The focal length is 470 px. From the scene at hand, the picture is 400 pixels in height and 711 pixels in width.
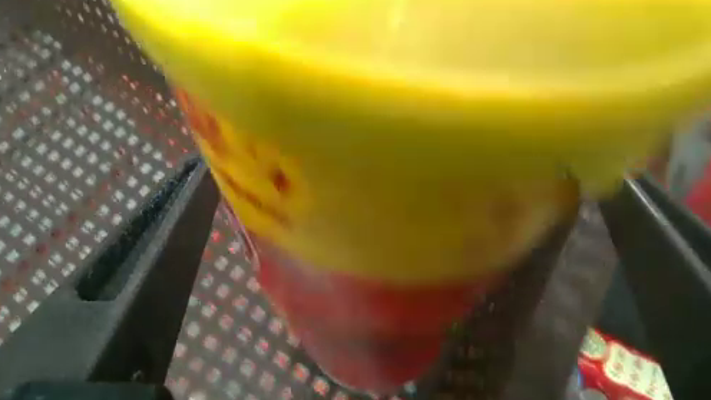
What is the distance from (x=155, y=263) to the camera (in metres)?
0.087

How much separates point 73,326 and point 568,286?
0.455ft

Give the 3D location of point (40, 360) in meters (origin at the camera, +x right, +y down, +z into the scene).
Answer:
(-0.045, 0.023, 0.069)

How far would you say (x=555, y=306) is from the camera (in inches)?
5.96

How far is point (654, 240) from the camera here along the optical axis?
94 mm

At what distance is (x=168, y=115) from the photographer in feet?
0.944

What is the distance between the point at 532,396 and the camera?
0.458ft

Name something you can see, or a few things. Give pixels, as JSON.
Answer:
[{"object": "yellow-lidded chip can", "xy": [400, 113]}]

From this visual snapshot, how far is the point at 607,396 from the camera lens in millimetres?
375

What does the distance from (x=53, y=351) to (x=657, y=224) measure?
0.109 metres

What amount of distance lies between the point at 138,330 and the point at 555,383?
0.387 feet

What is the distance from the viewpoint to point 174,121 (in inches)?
11.26

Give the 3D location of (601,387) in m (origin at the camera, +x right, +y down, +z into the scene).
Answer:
(0.196, 0.150, 0.369)

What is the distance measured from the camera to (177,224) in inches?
3.80
